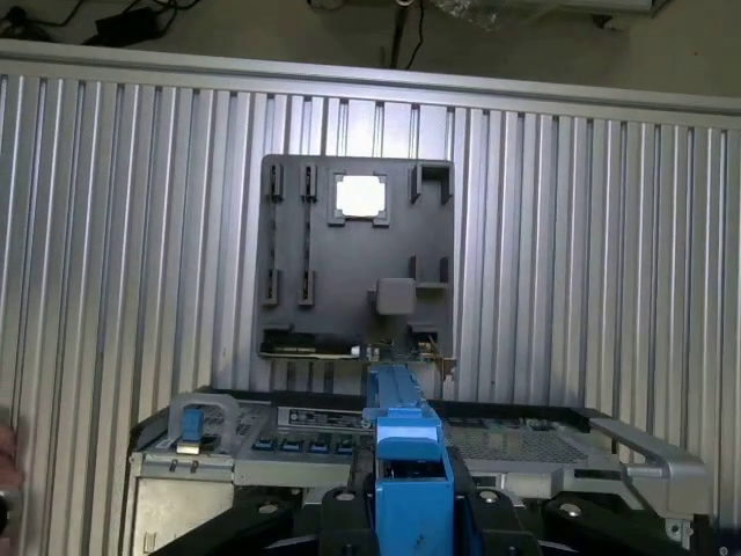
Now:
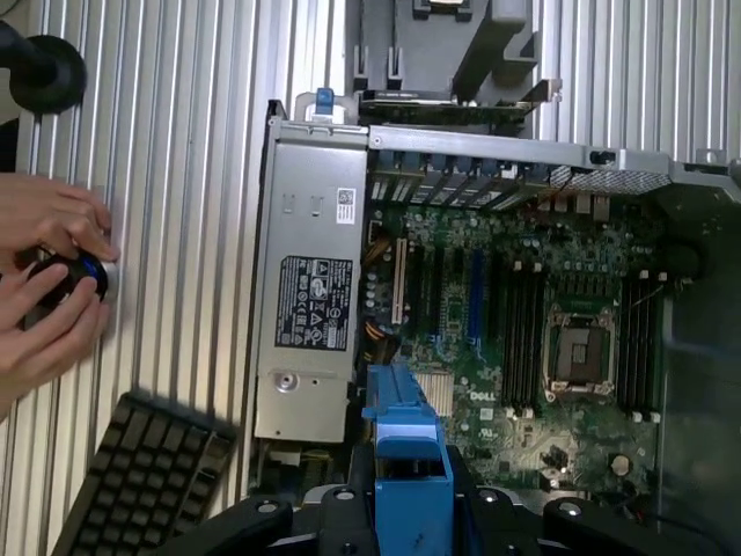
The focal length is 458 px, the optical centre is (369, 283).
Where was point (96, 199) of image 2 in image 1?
[2, 426]
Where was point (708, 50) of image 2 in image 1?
[635, 252]
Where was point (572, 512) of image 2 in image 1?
on the gripper
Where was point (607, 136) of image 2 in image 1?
[530, 345]
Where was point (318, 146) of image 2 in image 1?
[182, 480]
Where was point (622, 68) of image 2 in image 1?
[547, 273]
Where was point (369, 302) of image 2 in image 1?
hidden
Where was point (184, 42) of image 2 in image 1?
[93, 255]
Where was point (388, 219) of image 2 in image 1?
hidden
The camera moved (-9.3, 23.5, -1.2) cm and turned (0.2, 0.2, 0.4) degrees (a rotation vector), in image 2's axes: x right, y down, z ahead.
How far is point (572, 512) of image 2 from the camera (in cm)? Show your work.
In image 1: it moves with the camera, so can't triangulate
Estimated depth ≈ 10.5 cm
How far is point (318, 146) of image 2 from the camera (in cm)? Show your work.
In image 1: (182, 480)
Lens distortion: small
Without the rotation = (182, 480) rotated by (-0.2, -0.2, -0.4) degrees = (181, 483)
Disparity in y = 483 - 146 = 337 px
Pixels from centre = 483 - 283 = 200 px
Depth = (focal length · move down - pixels from centre · move ahead) / disparity = (458 · 23.5 - 200 · (-1.2)) / 337 = (10763 - (-240)) / 337 = 11003 / 337 = 32.6 cm
